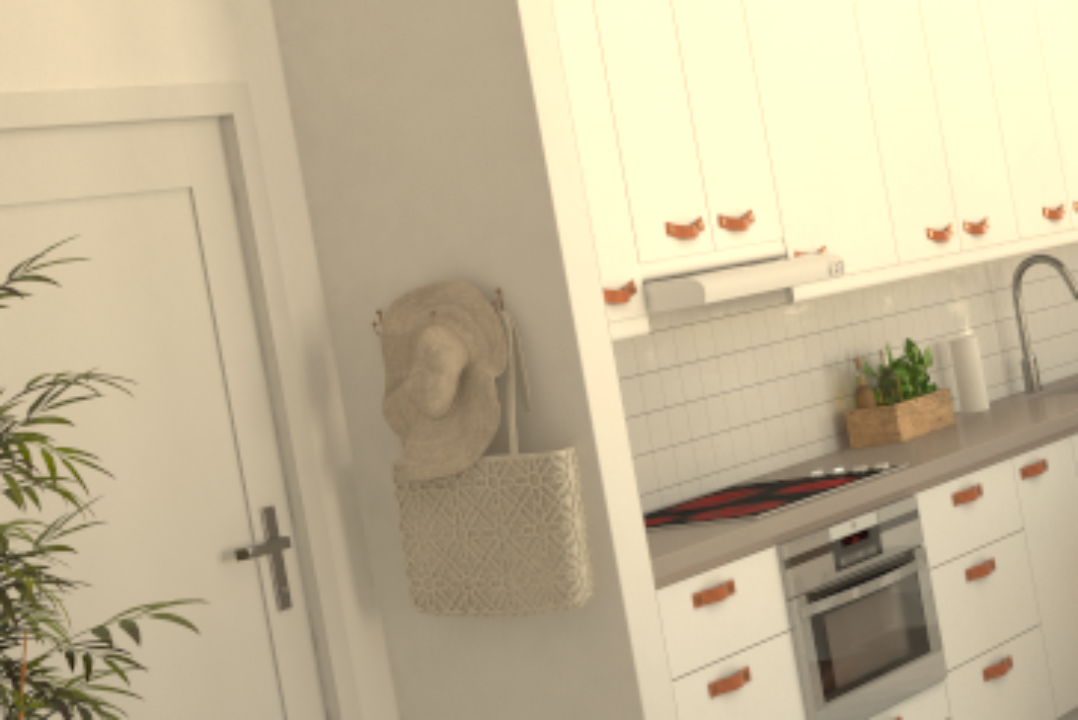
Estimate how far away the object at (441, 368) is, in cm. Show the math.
Endpoints: (439, 282), (451, 476)
Real size ~ 39.0 cm
Size in the image = sqrt((451 - 439)**2 + (476 - 282)**2) = 194 px
Focal length ~ 2630 px
Depth = focal length * real size / size in the image = 2630 * 39.0 / 194 = 528.7 cm
